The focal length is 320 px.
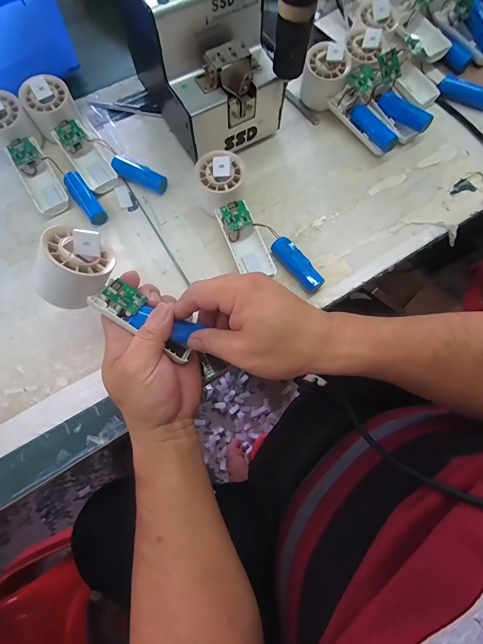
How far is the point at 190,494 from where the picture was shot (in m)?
0.273

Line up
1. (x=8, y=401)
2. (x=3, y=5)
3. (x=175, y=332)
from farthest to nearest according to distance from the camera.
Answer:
(x=3, y=5), (x=8, y=401), (x=175, y=332)

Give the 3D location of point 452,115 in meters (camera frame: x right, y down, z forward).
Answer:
(0.290, -0.284, 0.436)

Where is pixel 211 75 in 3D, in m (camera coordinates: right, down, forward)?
(-0.033, -0.268, 0.344)

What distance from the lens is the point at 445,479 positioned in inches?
9.13

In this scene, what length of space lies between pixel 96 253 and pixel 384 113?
0.407 m

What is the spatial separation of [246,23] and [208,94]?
0.087 metres

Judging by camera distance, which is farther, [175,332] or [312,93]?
[312,93]

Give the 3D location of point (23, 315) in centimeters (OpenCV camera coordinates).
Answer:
(-24.7, -0.7, 36.0)

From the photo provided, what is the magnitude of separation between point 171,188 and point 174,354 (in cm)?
23.5

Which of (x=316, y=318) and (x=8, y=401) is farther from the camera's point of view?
(x=8, y=401)

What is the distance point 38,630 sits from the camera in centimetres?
49.2

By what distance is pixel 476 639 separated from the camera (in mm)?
171

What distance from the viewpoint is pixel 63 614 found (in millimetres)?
538

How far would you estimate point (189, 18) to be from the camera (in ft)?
1.022

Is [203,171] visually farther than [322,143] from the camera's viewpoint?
No

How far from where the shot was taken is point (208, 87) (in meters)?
0.348

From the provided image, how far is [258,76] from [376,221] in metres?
0.216

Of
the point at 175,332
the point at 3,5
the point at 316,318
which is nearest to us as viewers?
the point at 316,318

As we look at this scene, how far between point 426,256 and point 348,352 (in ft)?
1.318

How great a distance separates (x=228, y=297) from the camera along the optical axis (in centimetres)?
24.8

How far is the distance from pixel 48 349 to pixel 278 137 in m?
0.397

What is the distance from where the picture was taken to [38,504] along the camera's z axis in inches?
36.47
